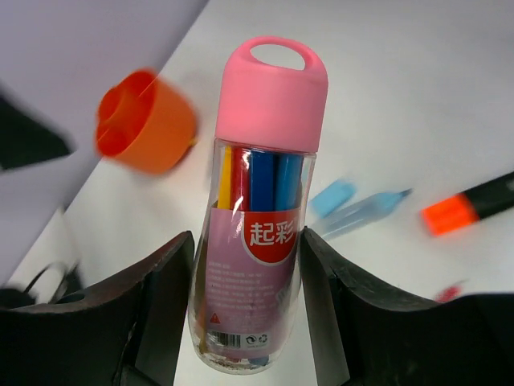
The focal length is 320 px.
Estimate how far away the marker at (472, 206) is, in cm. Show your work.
True span ≈ 2.5 cm
Edges: (466, 191), (478, 220)
Span in pixels = sqrt((478 - 466)^2 + (220 - 191)^2) = 31 px
Distance = focal length * true span / span in pixels = 320 * 2.5 / 31 = 25.8 cm
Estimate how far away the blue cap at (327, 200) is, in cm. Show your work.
True span ≈ 5.0 cm
Edges: (313, 211), (352, 183)
Span in pixels = sqrt((352 - 313)^2 + (211 - 183)^2) = 48 px
Distance = focal length * true span / span in pixels = 320 * 5.0 / 48 = 33.3 cm
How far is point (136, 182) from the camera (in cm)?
56.0
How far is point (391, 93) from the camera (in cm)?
33.8
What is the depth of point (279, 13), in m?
0.49
